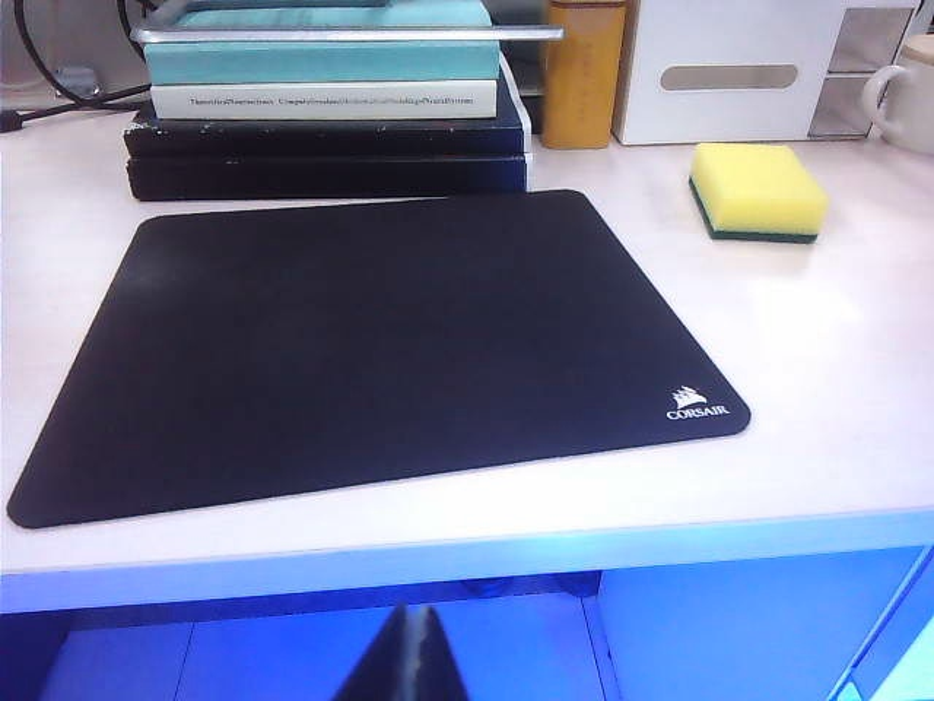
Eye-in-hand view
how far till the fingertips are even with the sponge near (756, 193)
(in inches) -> 14.4 inches.
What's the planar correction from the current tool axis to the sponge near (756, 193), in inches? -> 7.3 inches right and 1.6 inches down.
